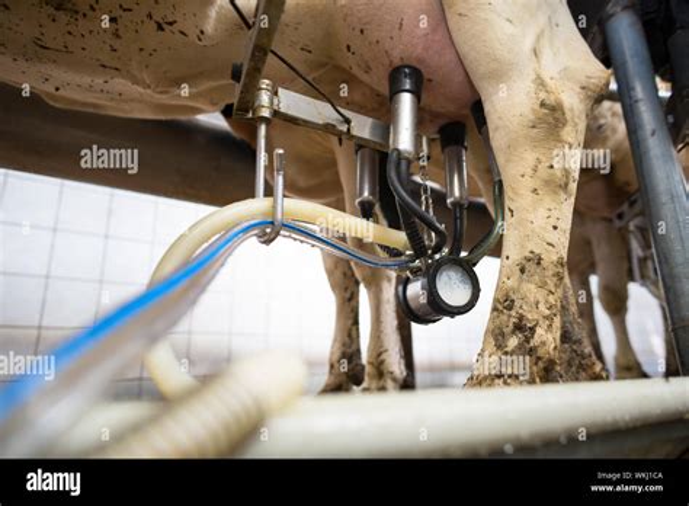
1. How distant is the milking machine at 436,258 from the white hose at 227,221 in cm? Reply in plain English.
Around 36.9 centimeters.
2. need width of the metal pipe at 260,157
(Unit: cm) Reply in plain English.
About 1.6 centimeters, judging by the image.
3. Please work out how wide the white hose at 227,221 is. (Unit: cm) Reply in plain English.
Around 2.7 centimeters, I'd say.
4. Which one's nearer, the ribbed hose at 217,412 or the white hose at 227,221? Reply in plain English.
The ribbed hose.
5. How far would I have to move to get from the ribbed hose at 217,412 to the metal pipe at 260,157 in a straight line in cm? Reply in plain English.
That's roughly 55.6 centimeters.
